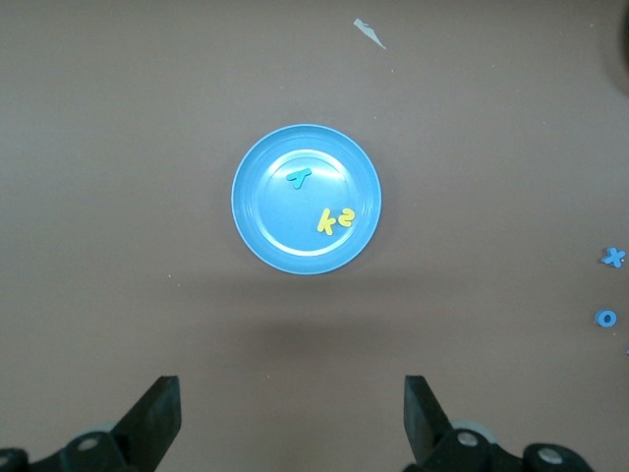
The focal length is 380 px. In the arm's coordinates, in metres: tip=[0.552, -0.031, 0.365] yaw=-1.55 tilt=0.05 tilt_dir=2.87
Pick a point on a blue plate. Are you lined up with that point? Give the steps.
Blue plate: pixel (307, 197)
Going straight down, the gripper lands at: (314, 249)
Error right in the picture ≈ -0.009 m
Error up in the picture ≈ 0.071 m
Picture right, in the arm's axes = (cos(yaw), sin(yaw)) = (cos(-1.55), sin(-1.55)) = (0.021, -1.000)
Picture up, in the arm's axes = (-sin(yaw), cos(yaw)) = (1.000, 0.021)
Move = error right × picture right + error up × picture up = -0.009 × (0.021, -1.000) + 0.071 × (1.000, 0.021) = (0.071, 0.010) m
New position = tip + move = (0.552, -0.031) + (0.071, 0.010) = (0.623, -0.021) m
Distance to move = √(0.071² + 0.010²) = 0.072 m
Lined up (within 0.02 m)? 0.072 ≥ 0.02, so no
